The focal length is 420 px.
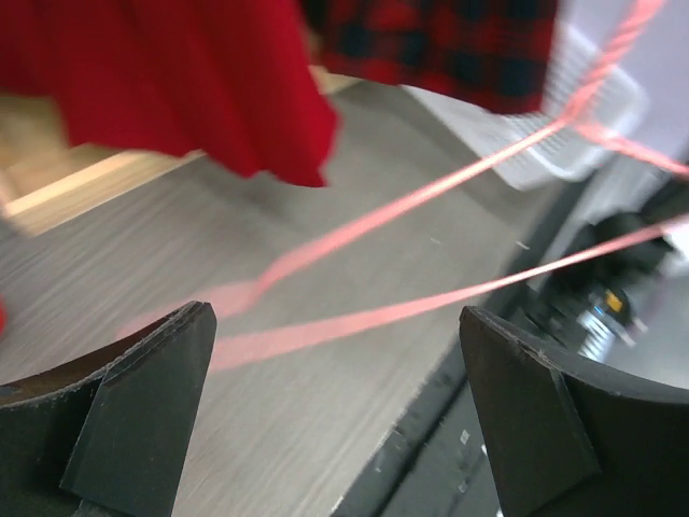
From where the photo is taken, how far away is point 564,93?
2.272 feet

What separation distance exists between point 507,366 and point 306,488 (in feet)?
1.292

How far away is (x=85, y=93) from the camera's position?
391 millimetres

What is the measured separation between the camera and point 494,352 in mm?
116

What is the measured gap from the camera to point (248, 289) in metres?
0.497

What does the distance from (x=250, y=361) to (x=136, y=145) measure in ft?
0.873

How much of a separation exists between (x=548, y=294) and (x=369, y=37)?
1.348 ft

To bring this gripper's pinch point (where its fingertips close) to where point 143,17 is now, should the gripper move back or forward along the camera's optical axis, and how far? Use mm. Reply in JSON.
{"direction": "forward", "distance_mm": 168}

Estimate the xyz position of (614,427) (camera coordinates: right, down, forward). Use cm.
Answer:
(4.2, 2.6, 6.6)

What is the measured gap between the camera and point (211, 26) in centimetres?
30.8

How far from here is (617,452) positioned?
2.56 inches

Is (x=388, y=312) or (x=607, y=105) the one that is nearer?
(x=388, y=312)

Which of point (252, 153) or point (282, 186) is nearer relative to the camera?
point (252, 153)

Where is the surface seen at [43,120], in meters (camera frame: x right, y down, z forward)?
(-0.373, -0.174, 0.516)

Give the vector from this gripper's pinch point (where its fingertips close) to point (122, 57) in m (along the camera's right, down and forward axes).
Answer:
(-0.187, -0.191, 0.206)

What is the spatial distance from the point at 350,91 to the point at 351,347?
1.283 ft

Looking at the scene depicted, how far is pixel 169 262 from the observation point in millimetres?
489

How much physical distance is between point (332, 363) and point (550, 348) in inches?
15.84

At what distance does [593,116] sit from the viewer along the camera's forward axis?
67.6cm

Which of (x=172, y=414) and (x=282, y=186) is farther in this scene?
(x=282, y=186)

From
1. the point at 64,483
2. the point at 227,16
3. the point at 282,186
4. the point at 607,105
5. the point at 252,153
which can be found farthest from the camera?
the point at 607,105

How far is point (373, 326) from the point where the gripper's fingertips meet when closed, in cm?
36.9

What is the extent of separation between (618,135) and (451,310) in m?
0.343

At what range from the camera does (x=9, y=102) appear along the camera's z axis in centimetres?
51.4

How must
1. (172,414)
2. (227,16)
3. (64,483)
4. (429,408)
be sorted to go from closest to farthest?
(64,483) < (172,414) < (227,16) < (429,408)

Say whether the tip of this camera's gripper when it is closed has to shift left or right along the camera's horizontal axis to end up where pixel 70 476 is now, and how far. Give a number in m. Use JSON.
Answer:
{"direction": "left", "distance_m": 0.043}

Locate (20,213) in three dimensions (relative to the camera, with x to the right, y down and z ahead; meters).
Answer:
(-0.332, -0.048, 0.427)
